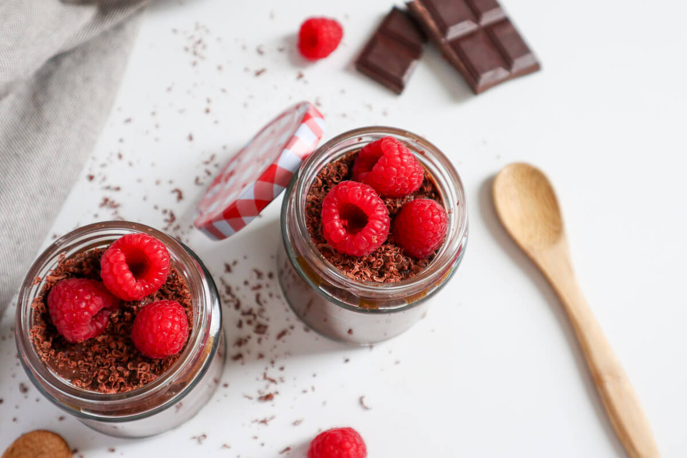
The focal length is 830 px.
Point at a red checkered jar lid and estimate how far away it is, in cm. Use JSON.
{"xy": [259, 172], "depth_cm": 32.1}
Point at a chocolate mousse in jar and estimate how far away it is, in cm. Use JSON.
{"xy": [382, 265], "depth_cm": 29.8}
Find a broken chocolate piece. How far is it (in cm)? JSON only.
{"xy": [393, 51], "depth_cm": 38.7}
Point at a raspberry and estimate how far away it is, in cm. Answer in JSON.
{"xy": [354, 219], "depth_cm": 29.4}
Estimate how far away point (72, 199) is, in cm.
36.4
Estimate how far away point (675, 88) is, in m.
0.411
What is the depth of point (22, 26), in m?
0.341
